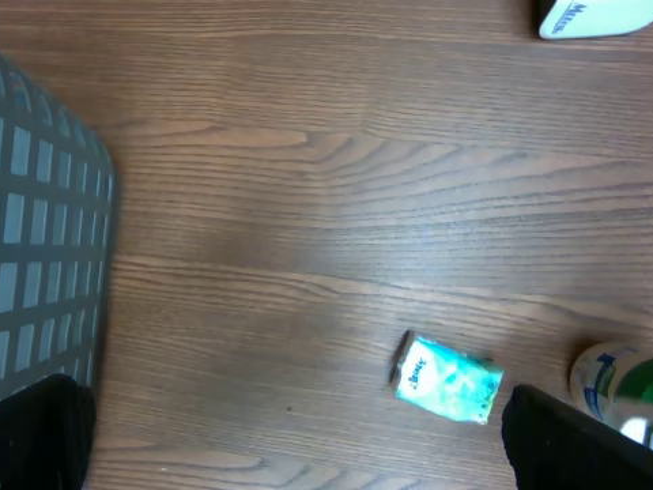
(1) Could you tell me the width of the teal packet?
Solution: That'd be about 0.050 m.
(2) What is the maximum extent of the teal packet?
Solution: About 0.077 m, I think.
(3) Find the distance between the teal packet and the camera.
Solution: 0.343 m, roughly.
